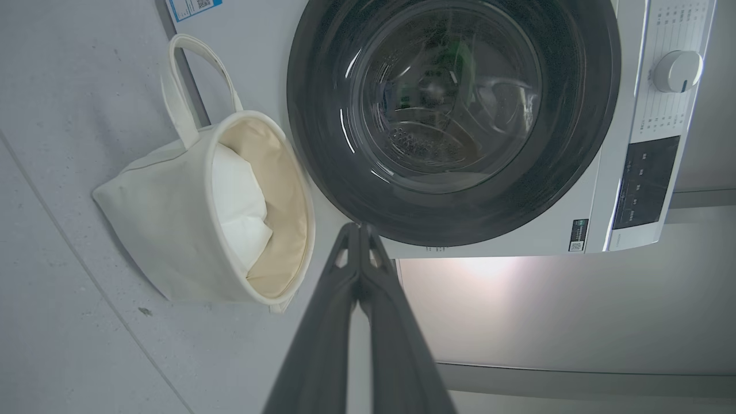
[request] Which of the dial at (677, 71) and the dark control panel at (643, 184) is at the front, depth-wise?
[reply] The dial
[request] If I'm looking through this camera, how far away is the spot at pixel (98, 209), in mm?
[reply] 415 millimetres
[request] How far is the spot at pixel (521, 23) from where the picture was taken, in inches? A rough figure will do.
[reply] 15 inches
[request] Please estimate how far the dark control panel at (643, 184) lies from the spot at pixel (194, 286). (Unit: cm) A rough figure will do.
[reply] 70 centimetres
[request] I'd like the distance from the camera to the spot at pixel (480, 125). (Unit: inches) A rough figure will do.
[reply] 18 inches
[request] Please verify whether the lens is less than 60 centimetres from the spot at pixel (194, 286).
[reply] Yes
